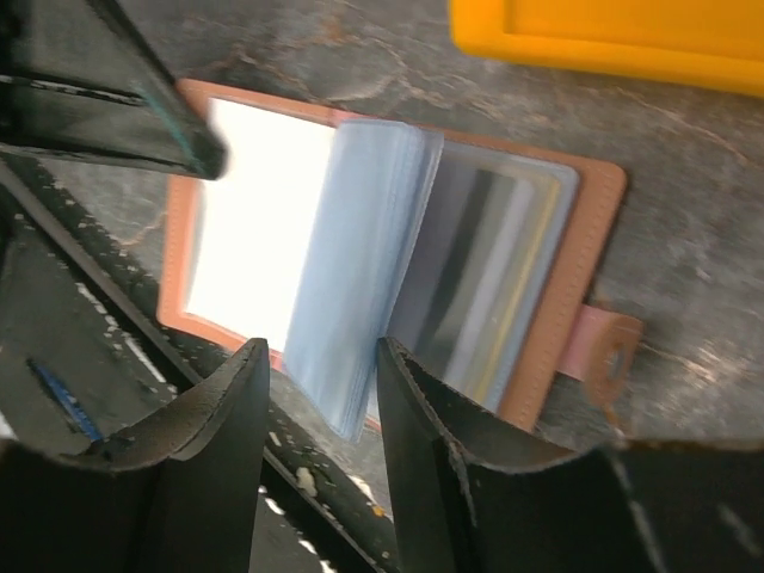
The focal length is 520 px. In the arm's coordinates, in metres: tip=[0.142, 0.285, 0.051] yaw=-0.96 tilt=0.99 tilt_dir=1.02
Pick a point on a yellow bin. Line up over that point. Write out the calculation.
Yellow bin: at (752, 47)
Spot straight below the gripper: (344, 343)
Error right in the picture ≈ 0.098 m
Error up in the picture ≈ 0.067 m
Picture right, in the arm's axes = (cos(yaw), sin(yaw)) = (cos(-0.96), sin(-0.96)) = (0.574, -0.819)
Picture up, in the arm's axes = (-sin(yaw), cos(yaw)) = (0.819, 0.574)
Move = error right × picture right + error up × picture up = 0.098 × (0.574, -0.819) + 0.067 × (0.819, 0.574) = (0.111, -0.042) m
New position = tip + move = (0.142, 0.285) + (0.111, -0.042) = (0.253, 0.243) m
Length of the move = √(0.111² + (-0.042)²) = 0.119 m
Lined up already (within 0.02 m)? 0.119 ≥ 0.02, so no
